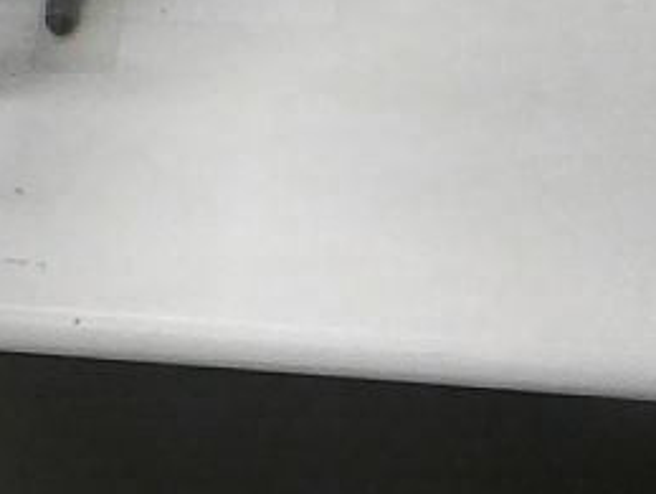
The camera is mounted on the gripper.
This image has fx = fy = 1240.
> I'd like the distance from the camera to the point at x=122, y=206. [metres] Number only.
0.410
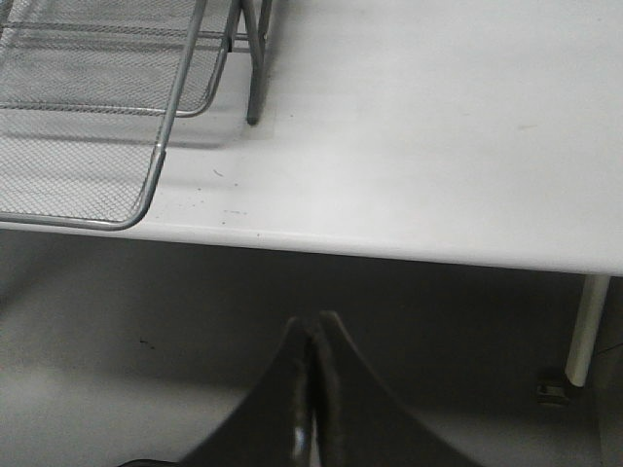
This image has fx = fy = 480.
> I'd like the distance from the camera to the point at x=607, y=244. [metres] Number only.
0.374
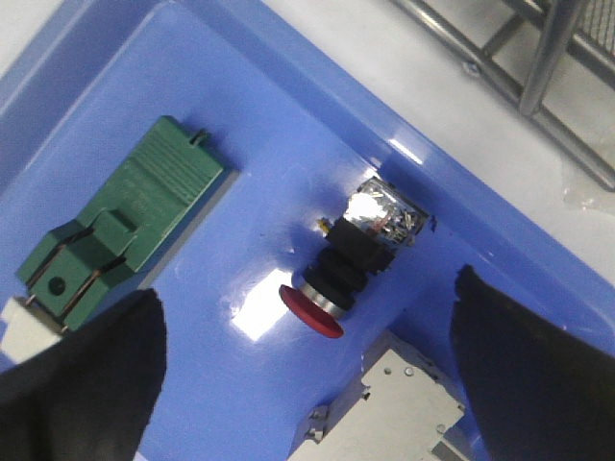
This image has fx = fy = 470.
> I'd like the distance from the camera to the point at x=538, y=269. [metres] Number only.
0.218
